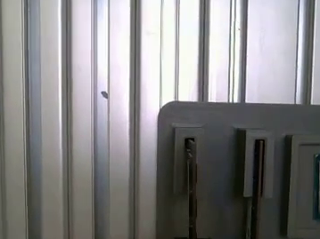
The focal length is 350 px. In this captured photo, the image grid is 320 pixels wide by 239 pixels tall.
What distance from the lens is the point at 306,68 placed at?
0.21 metres

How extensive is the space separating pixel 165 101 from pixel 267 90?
5.9 cm

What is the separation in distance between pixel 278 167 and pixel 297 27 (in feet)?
0.27

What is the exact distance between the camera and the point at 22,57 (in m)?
0.21

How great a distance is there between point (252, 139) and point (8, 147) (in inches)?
5.46

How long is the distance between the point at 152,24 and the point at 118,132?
0.215 feet

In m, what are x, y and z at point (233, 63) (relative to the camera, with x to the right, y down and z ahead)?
(0.042, -0.032, 0.207)

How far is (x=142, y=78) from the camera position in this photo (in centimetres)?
20.7

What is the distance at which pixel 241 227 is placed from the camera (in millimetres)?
196

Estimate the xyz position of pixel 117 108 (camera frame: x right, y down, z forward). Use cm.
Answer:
(-2.5, -0.6, 20.7)

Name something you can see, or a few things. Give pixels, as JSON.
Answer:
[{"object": "ram", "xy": [192, 204]}]

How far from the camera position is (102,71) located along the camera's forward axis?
0.682 ft

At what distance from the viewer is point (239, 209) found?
196 millimetres

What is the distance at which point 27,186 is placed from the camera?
20.6 cm

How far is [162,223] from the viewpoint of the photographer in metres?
0.20
